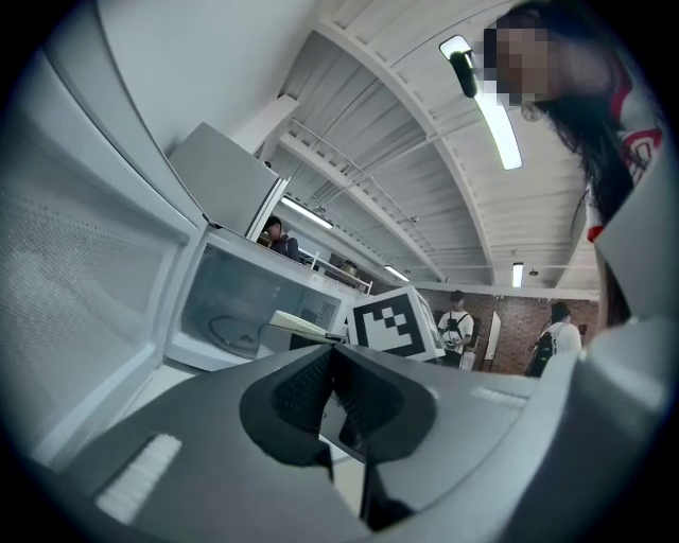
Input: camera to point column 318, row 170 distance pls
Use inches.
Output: 84.6 in.
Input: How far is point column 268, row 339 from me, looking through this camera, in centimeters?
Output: 16.2 cm.
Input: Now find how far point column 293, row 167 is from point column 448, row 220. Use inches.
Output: 108.6 in.
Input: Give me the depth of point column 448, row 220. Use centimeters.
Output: 226.6 cm.
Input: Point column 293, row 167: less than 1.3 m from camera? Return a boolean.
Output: False
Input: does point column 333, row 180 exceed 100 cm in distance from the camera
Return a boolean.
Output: True
